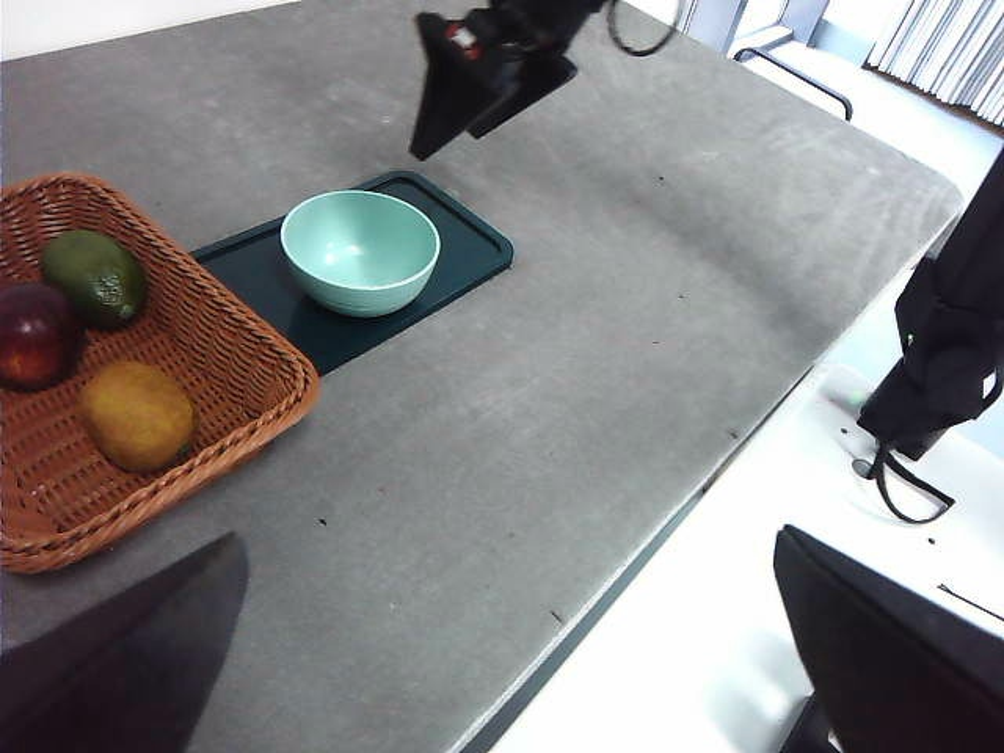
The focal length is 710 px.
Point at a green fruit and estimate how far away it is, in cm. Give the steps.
Location: (94, 278)
Endpoints: (59, 237), (136, 314)
Size in the image = sqrt((136 - 59)^2 + (314 - 237)^2) = 109 px
Actual size ≈ 7.4 cm
Depth = focal length * actual size / size in the image = 710 * 7.4 / 109 = 48.2 cm
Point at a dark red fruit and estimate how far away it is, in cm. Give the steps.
Location: (32, 333)
Endpoints: (42, 283), (42, 389)
Size in the image = 389 - 283 = 106 px
Actual size ≈ 6.8 cm
Depth = focal length * actual size / size in the image = 710 * 6.8 / 106 = 45.5 cm
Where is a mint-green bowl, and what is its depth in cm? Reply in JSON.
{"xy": [358, 250], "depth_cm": 60.8}
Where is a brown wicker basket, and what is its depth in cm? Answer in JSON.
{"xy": [237, 336], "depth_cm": 47.4}
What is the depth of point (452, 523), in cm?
47.1
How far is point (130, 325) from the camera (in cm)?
51.6
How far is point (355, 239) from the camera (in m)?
0.60
